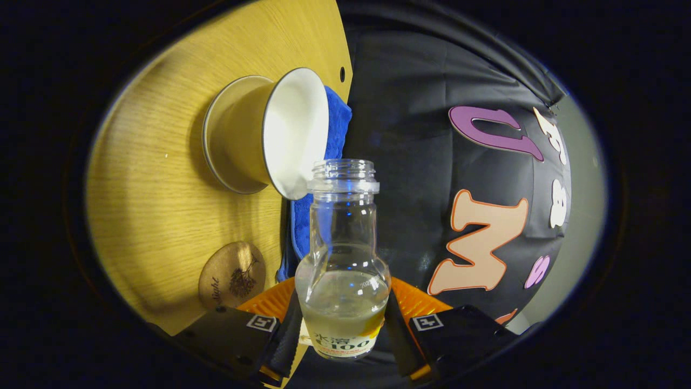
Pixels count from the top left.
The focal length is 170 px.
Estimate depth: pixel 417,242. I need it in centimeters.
40.8
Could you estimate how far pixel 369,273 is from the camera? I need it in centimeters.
9.0
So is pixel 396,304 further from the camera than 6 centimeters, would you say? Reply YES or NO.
YES.
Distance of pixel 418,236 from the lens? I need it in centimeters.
40.9
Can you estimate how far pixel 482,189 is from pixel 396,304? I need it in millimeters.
483
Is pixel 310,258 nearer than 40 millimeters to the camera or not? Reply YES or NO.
NO.
